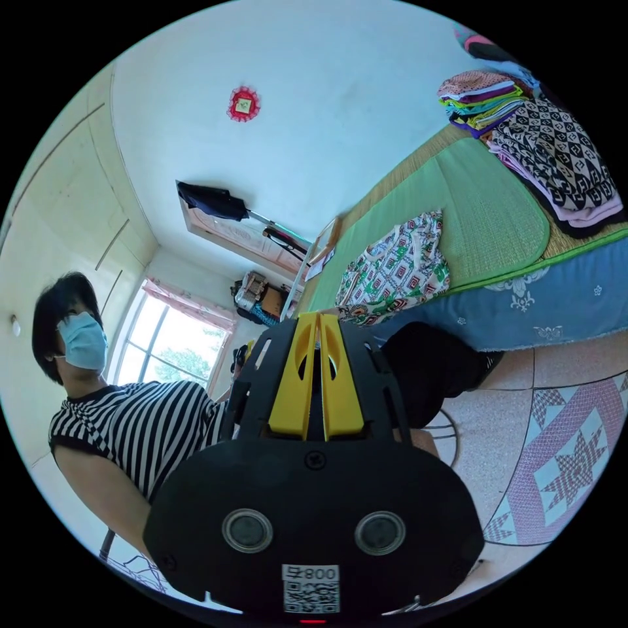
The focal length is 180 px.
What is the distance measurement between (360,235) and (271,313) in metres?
2.692

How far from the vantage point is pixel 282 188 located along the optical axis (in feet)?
5.246

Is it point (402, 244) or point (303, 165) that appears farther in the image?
point (303, 165)

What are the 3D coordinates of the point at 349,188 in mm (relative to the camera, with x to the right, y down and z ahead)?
(315, -1225, 1449)

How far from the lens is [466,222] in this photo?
478 mm

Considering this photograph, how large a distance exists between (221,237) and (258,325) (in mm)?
2081

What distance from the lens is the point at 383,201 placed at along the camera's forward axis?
112.3 centimetres

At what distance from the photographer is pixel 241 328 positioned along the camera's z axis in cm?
403.1

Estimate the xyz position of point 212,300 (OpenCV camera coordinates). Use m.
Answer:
(-2.380, -0.447, 3.814)

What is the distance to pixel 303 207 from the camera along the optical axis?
180.7 cm

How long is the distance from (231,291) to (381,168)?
3409mm

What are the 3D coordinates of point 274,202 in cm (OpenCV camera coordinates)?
(-47.4, -134.0, 182.0)

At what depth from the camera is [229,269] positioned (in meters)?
3.679

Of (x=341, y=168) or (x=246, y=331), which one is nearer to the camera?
(x=341, y=168)

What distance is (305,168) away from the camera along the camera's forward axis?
4.374 feet

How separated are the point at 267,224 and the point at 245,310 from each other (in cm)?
216.4

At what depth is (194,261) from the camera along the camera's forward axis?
3690mm

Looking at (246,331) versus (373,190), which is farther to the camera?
(246,331)

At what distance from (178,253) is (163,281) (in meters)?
0.765

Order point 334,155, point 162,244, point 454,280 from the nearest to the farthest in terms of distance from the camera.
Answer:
point 454,280 → point 334,155 → point 162,244

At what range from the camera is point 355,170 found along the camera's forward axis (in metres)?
1.248

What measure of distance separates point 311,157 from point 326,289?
1.177 metres

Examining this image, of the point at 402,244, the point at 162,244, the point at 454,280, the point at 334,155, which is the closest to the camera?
the point at 454,280
